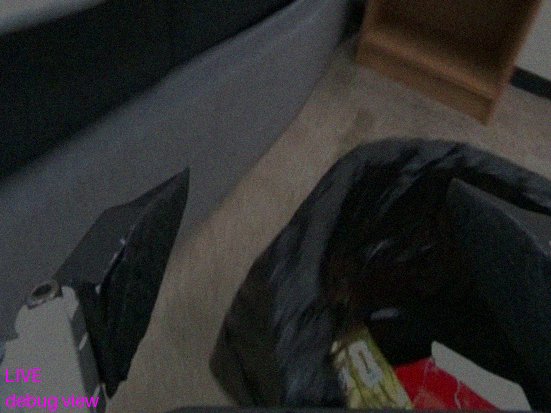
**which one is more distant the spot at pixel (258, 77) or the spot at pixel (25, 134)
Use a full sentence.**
Comparing the spot at pixel (25, 134) and the spot at pixel (258, 77), the more distant object is the spot at pixel (258, 77).

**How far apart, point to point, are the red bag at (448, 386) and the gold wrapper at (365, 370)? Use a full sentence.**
The red bag at (448, 386) and the gold wrapper at (365, 370) are 2.8 inches apart.

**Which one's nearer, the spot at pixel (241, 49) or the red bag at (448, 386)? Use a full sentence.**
Of the spot at pixel (241, 49) and the red bag at (448, 386), the shallower in depth is the red bag at (448, 386).

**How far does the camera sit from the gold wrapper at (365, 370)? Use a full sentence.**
The gold wrapper at (365, 370) is at a depth of 11.8 inches.

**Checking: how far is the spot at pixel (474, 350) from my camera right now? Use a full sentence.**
The photo places the spot at pixel (474, 350) at a depth of 11.4 inches.

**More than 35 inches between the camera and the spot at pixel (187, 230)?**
Nope.

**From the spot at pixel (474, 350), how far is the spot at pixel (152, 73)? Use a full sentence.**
Measured in 3D, the distance from the spot at pixel (474, 350) to the spot at pixel (152, 73) is 15.8 inches.

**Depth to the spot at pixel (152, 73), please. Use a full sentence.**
Looking through the camera, the spot at pixel (152, 73) is about 15.6 inches away.

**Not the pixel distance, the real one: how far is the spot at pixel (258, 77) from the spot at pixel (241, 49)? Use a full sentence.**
As the crow flies, the spot at pixel (258, 77) to the spot at pixel (241, 49) is 2.0 inches.

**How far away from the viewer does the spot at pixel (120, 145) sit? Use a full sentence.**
The spot at pixel (120, 145) lies at roughly 14.2 inches from the camera.

